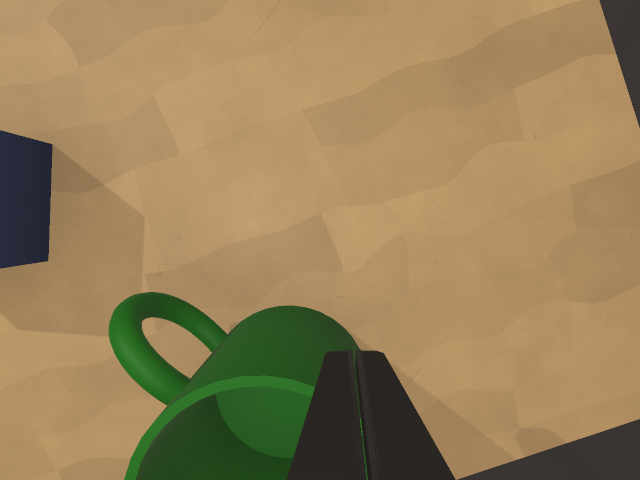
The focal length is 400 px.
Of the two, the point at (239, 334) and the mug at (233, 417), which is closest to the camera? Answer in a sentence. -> It's the point at (239, 334).
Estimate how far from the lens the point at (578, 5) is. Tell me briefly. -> Around 18.7 centimetres.
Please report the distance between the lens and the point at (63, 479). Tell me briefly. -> Approximately 20.4 centimetres.
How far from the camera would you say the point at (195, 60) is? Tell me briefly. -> Close to 19.1 centimetres.
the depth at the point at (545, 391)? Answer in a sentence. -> It's roughly 19.7 centimetres from the lens.
